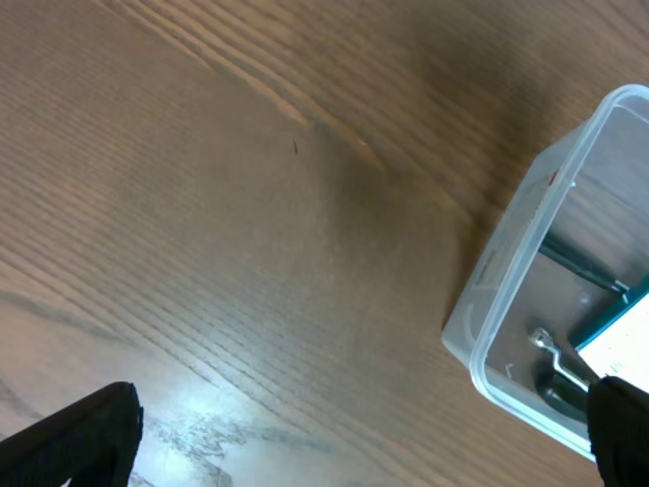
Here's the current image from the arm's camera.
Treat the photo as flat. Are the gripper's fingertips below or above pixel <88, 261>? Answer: Below
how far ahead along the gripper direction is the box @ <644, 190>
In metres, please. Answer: About 0.255 metres
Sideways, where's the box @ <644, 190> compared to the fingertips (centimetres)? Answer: Right: 20.7 centimetres
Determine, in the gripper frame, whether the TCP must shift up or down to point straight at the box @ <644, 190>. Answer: Down
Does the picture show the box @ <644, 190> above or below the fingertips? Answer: Above
